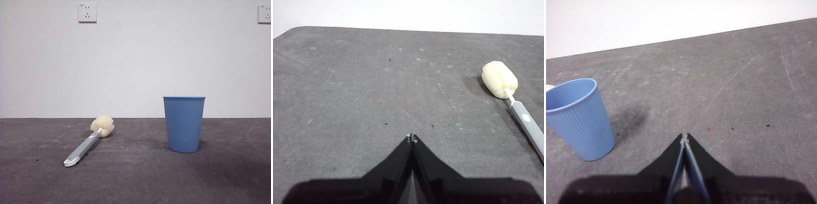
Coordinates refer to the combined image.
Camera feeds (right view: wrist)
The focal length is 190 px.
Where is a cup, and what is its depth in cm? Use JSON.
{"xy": [578, 118], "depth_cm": 23.1}
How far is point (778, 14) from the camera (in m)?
0.65
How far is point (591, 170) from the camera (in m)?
0.27
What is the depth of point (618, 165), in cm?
27.4
